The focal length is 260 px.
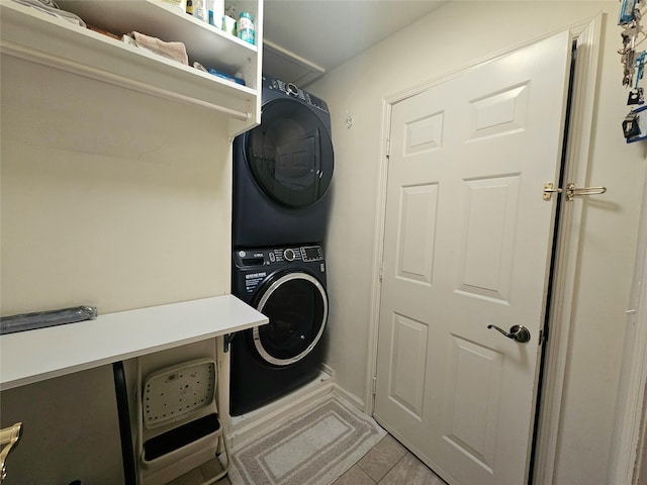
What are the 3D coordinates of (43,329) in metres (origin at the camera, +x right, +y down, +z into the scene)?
(-0.94, 0.29, 0.86)

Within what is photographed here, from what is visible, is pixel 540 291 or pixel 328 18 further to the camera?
pixel 328 18

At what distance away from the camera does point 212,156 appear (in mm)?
1245

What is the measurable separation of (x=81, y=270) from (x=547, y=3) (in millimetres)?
2100

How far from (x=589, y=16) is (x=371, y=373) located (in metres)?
1.95

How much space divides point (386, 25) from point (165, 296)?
1.87 metres

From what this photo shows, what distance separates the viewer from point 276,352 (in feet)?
5.24

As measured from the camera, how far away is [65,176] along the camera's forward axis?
93 centimetres

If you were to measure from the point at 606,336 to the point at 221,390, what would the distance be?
5.54 feet

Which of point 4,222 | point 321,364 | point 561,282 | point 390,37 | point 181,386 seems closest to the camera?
point 4,222

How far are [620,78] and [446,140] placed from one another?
57 cm

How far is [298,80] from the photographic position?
2070mm

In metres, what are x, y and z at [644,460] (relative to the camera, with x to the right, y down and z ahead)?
(0.61, 0.41, 0.48)

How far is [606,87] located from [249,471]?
225 centimetres

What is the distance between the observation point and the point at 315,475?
1308 mm

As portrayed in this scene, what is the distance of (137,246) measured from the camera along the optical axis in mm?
1087

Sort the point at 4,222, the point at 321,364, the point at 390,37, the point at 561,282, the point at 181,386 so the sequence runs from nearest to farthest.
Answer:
the point at 4,222 → the point at 561,282 → the point at 181,386 → the point at 390,37 → the point at 321,364

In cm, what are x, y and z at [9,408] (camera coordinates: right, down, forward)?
(-109, 58, 89)

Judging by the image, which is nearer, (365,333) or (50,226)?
(50,226)

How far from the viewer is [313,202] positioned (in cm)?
173

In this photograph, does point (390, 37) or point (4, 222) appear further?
point (390, 37)

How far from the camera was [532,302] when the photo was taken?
102 centimetres

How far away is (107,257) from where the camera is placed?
1.02 metres
